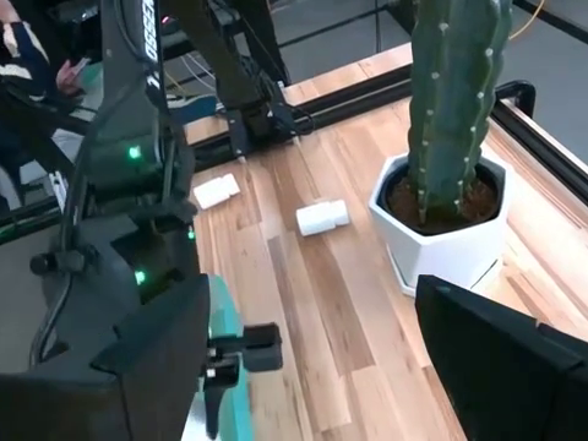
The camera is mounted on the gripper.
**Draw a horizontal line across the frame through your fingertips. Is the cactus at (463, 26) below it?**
No.

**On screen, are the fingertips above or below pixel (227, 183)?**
Below.

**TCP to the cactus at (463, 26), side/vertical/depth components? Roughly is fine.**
Right by 0.11 m / up by 0.09 m / forward by 0.20 m.

